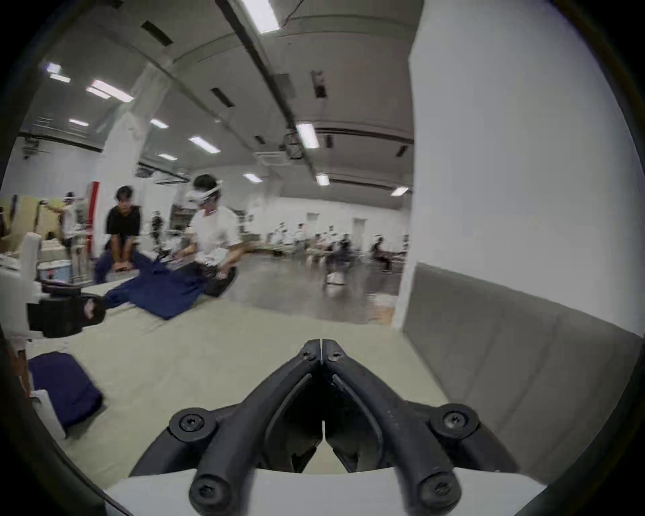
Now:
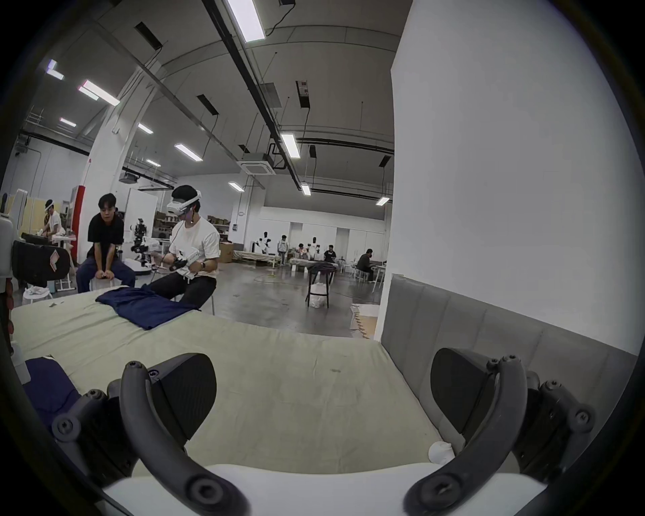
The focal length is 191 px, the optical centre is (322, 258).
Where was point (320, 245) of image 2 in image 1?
[337, 234]
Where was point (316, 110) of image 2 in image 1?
[332, 100]
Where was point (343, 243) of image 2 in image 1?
[360, 233]
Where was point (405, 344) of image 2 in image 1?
[428, 331]
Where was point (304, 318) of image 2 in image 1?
[321, 307]
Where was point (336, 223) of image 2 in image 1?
[353, 213]
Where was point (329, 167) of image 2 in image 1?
[346, 157]
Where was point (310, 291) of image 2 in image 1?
[327, 281]
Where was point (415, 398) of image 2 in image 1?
[437, 385]
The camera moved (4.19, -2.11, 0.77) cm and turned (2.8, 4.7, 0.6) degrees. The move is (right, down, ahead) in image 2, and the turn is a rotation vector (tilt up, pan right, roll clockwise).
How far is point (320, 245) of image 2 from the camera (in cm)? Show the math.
Match in image 1: (337, 234)
Lens distortion: small
Without the rotation = (337, 234) rotated by (-2.8, -4.7, -0.6) degrees = (321, 243)
Disparity in y = 243 - 245 = -2 px, too small to triangulate
Depth by eye ~ 863.7 cm
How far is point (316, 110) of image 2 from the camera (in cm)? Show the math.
Match in image 1: (332, 100)
Lens distortion: too large to triangulate
Depth by eye ~ 488.6 cm
